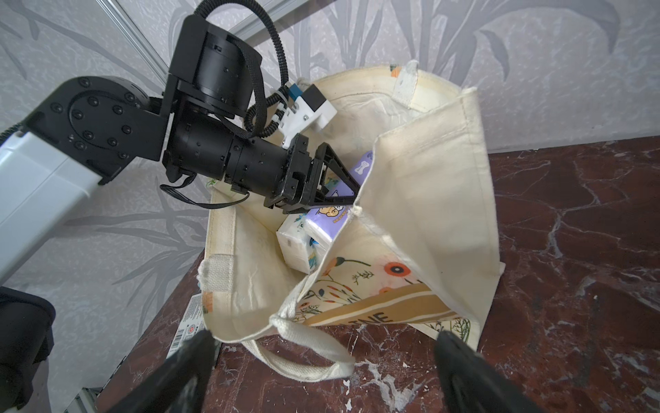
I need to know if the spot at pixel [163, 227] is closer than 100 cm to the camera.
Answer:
Yes
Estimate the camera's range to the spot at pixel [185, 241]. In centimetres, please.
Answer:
Around 78.4 cm.
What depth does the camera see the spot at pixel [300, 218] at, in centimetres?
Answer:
That's 36.6 cm.
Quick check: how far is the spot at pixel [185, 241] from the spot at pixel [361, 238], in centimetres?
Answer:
Best guess: 78.2 cm.
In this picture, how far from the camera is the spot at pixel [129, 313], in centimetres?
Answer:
About 66.0 cm.
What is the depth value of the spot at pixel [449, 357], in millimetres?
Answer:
Roughly 84 mm.
